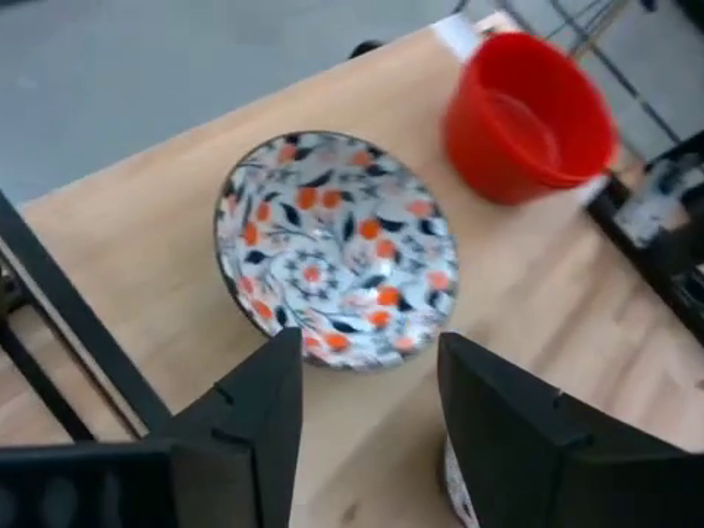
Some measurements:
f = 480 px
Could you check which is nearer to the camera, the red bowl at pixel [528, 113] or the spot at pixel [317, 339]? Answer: the spot at pixel [317, 339]
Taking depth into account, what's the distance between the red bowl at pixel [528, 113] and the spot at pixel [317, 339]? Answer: roughly 10.6 in
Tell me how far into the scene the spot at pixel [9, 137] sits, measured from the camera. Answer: roughly 47.5 in
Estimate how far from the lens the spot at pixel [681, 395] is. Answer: roughly 22.5 in
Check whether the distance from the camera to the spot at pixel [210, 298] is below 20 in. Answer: yes
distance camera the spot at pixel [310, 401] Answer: roughly 9.7 in
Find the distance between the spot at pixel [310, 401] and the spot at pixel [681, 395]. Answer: roughly 21.0 in
